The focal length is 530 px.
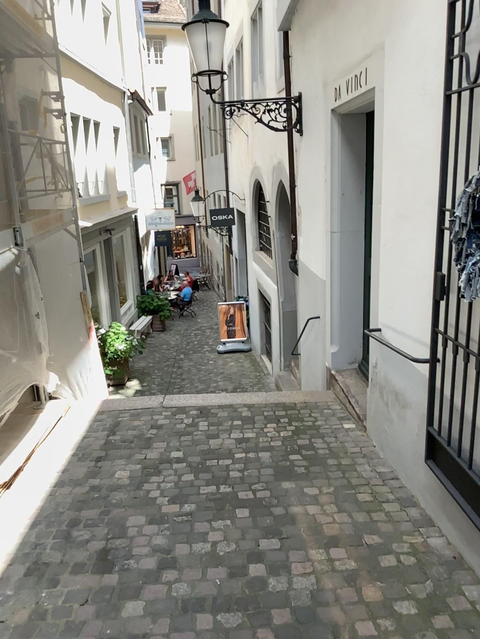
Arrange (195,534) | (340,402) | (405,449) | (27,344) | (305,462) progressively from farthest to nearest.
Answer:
1. (340,402)
2. (27,344)
3. (305,462)
4. (405,449)
5. (195,534)

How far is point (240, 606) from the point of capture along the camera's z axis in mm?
2152

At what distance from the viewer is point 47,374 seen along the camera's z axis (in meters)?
4.64

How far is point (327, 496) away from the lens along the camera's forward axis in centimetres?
305

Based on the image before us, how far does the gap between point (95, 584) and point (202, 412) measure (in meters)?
2.39

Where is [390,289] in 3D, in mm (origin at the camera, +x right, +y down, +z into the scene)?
(902, -170, 3232)

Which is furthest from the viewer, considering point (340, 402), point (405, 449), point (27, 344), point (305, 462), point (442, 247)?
point (340, 402)

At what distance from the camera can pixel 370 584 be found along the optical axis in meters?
2.26

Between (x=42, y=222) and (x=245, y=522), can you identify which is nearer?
(x=245, y=522)

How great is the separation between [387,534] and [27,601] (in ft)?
5.49

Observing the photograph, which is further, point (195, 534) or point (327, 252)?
point (327, 252)

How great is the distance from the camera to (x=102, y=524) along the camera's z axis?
286cm

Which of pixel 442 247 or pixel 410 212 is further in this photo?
pixel 410 212

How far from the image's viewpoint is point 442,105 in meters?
2.28

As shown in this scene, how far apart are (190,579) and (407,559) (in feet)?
3.23

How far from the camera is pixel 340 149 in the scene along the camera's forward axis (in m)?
4.69

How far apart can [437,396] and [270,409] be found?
2305mm

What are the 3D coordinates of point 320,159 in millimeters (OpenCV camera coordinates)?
(734, -1469, 4961)

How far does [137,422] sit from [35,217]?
2053 millimetres

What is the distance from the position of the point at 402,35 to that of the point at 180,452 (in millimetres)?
2936

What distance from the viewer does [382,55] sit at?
3.11m

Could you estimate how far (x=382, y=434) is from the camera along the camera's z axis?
3.62 m

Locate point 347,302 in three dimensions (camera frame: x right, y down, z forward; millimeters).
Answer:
(988, -145, 4953)
